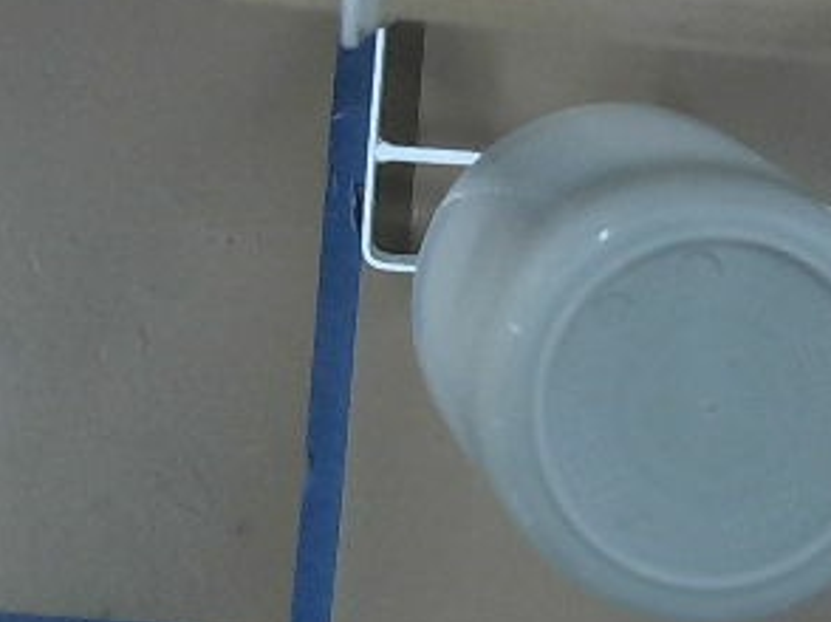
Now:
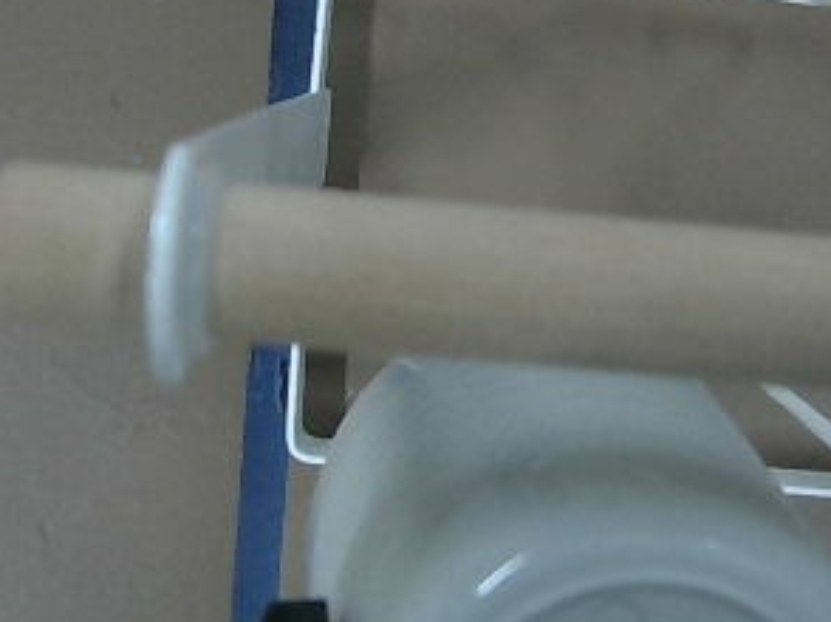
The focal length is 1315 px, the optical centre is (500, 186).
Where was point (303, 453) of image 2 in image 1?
[377, 261]
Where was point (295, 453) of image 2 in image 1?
[370, 261]
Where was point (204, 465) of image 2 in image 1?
[287, 275]
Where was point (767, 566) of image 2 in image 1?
[799, 233]
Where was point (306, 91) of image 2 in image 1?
out of view
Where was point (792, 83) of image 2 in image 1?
out of view
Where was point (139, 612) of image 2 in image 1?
[229, 405]
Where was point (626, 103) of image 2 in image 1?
out of view
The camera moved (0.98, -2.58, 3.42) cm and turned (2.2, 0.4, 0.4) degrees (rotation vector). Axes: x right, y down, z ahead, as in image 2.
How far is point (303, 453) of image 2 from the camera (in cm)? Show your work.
Match in image 1: (377, 261)
Lens distortion: small
Corrected for the turn = (377, 261) rotated by (-2.2, -0.4, -0.4) degrees = (368, 313)
Disparity in y = 313 - 453 = -140 px
Pixels from centre = 313 - 186 = 127 px
Depth = (focal length × move down - pixels from centre × move ahead) / disparity = (1315 × (-2.58) - 127 × 3.42) / (-140) = (-3392.7 - 434.34) / (-140) = -3827.04 / (-140) = 27.3 cm
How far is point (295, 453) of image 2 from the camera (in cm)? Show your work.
Match in image 1: (370, 261)
Lens distortion: small
Corrected for the turn = (370, 261) rotated by (-2.2, -0.4, -0.4) degrees = (361, 313)
Disparity in y = 313 - 453 = -140 px
Pixels from centre = 313 - 186 = 127 px
Depth = (focal length × move down - pixels from centre × move ahead) / disparity = (1315 × (-2.58) - 127 × 3.42) / (-140) = (-3392.7 - 434.34) / (-140) = -3827.04 / (-140) = 27.3 cm
